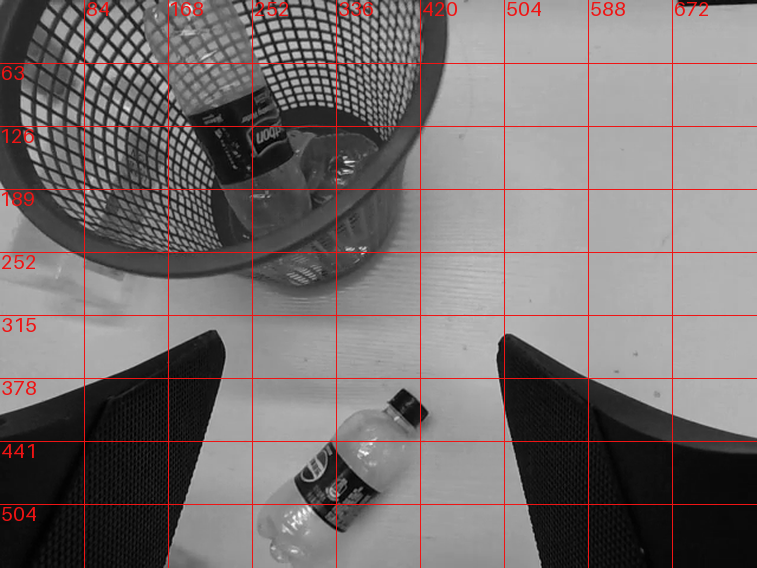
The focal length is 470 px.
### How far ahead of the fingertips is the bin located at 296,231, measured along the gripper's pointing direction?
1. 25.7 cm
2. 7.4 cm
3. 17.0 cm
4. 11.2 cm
2

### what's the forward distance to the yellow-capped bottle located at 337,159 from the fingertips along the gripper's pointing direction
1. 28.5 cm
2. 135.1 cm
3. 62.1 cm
1

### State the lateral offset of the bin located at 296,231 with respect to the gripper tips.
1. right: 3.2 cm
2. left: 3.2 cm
2

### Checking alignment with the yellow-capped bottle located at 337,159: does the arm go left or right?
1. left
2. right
1

